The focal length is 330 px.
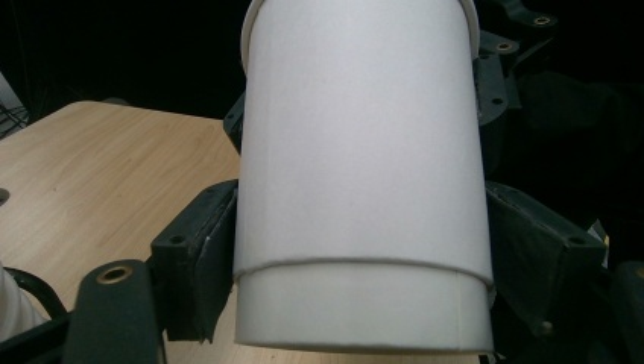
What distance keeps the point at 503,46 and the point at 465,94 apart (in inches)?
2.60

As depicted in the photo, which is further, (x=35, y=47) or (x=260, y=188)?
(x=35, y=47)

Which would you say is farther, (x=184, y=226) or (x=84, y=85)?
(x=84, y=85)

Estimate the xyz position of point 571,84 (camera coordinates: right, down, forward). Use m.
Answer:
(0.215, -0.085, 0.282)

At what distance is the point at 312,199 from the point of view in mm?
62

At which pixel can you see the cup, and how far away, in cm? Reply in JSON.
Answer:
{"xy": [363, 152], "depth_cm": 6.3}

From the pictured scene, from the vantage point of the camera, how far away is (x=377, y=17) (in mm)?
71

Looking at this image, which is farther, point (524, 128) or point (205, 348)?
point (524, 128)

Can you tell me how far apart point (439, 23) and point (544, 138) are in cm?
25.9

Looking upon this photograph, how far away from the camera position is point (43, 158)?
418 millimetres

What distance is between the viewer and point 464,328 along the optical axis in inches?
2.37

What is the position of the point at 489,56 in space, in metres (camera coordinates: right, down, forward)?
(0.062, -0.046, 0.121)

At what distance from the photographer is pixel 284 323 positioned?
59 mm

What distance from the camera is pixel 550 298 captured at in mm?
66

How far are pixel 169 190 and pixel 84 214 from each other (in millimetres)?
87

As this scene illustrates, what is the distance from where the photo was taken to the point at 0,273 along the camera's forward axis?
4.79 inches

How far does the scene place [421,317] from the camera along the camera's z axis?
57mm
